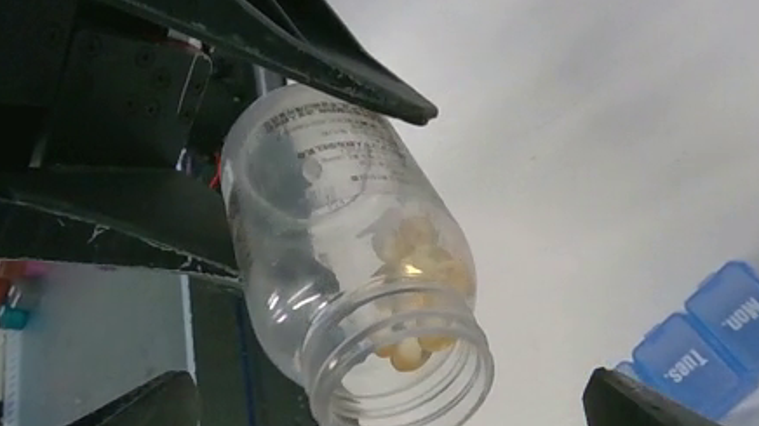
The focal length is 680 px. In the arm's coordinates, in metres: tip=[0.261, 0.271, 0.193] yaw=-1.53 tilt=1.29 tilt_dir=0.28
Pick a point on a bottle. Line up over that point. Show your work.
Bottle: at (355, 259)
Going straight down, the gripper lands at: (390, 383)
Offset right in the picture ≈ 0.010 m (as if seen from straight overhead; perspective puts the point's pixel left of the landing spot)
Offset up in the picture ≈ 0.020 m
Picture right, in the arm's axes = (cos(yaw), sin(yaw)) = (cos(-1.53), sin(-1.53)) = (0.041, -0.999)
Picture up, in the arm's axes = (-sin(yaw), cos(yaw)) = (0.999, 0.041)
Move = offset right × picture right + offset up × picture up = 0.010 × (0.041, -0.999) + 0.020 × (0.999, 0.041) = (0.020, -0.009) m
Goal = tip + move = (0.261, 0.271) + (0.020, -0.009) = (0.281, 0.262) m
Distance to move = √(0.020² + (-0.009)²) = 0.022 m
Lined up to begin with (within 0.02 m)? 0.022 ≥ 0.02, so no
